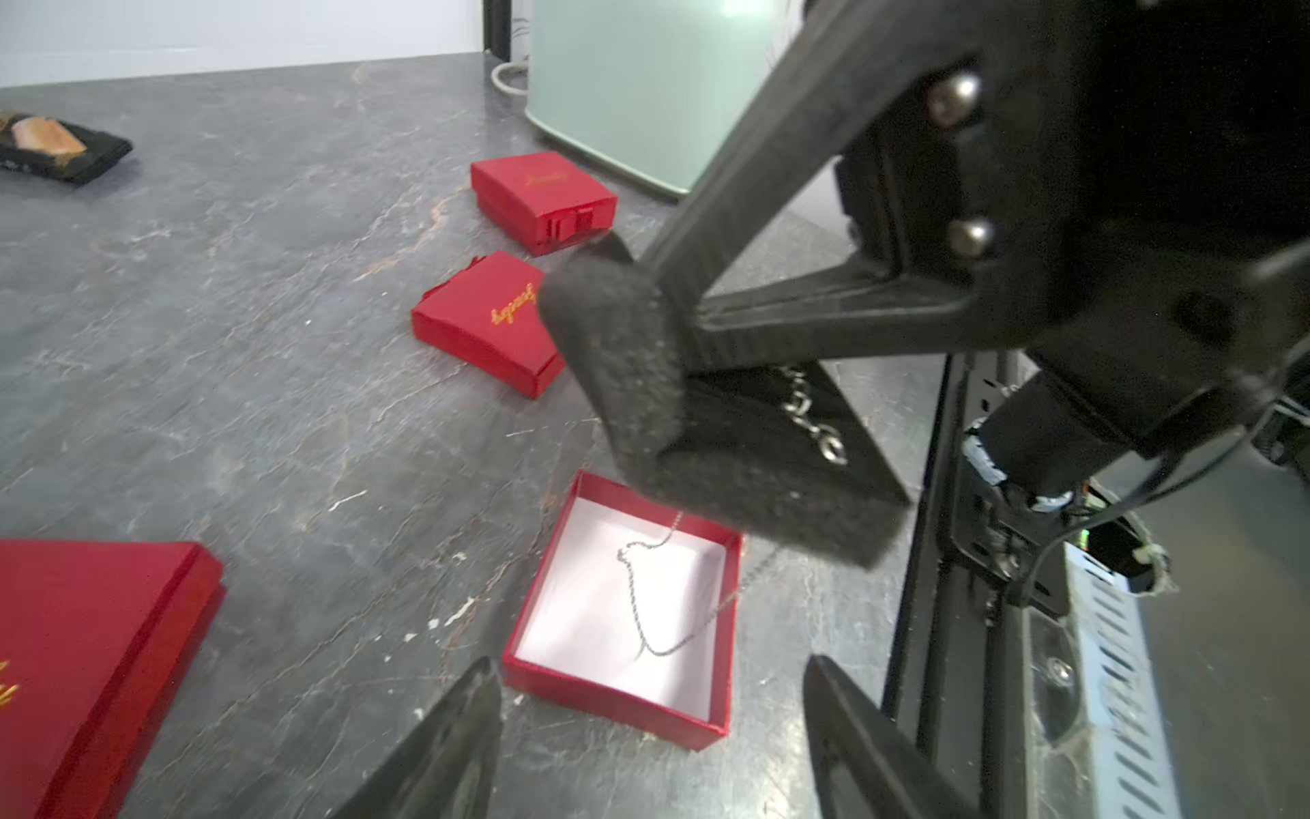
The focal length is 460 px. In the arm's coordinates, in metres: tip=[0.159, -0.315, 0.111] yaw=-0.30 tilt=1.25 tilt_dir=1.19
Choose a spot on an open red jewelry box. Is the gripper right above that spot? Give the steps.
Open red jewelry box: at (616, 701)
Where the gripper would land: (583, 768)
Error right in the image: about 0.008 m
Error up in the image: about 0.016 m
Image right, in the arm's axes = (cos(yaw), sin(yaw)) = (cos(-0.30), sin(-0.30)) = (0.955, -0.296)
Image up, in the arm's axes = (-sin(yaw), cos(yaw)) = (0.296, 0.955)
Move = error right * image right + error up * image up = 0.008 * (0.955, -0.296) + 0.016 * (0.296, 0.955) = (0.012, 0.013) m
Goal = tip + move = (0.159, -0.315) + (0.012, 0.013) = (0.171, -0.302) m
Distance to move = sqrt(0.012^2 + 0.013^2) = 0.018 m
Lined up (within 0.02 m)? 0.018 < 0.02, so yes
